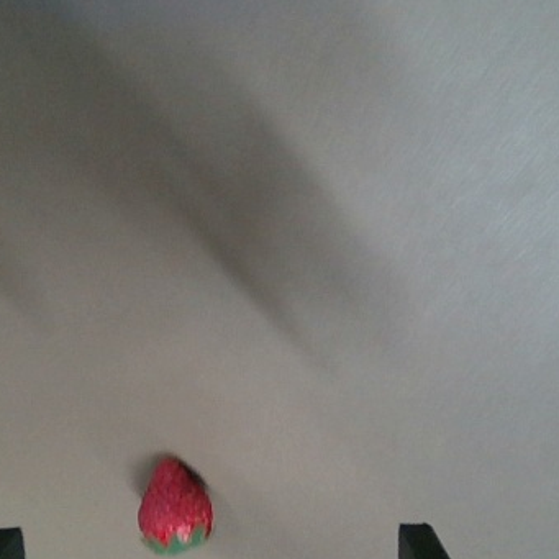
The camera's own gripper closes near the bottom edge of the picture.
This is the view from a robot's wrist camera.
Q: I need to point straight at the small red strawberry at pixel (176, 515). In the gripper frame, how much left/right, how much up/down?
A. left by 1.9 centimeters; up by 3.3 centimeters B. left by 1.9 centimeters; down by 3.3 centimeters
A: B
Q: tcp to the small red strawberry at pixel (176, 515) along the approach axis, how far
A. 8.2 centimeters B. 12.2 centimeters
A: A
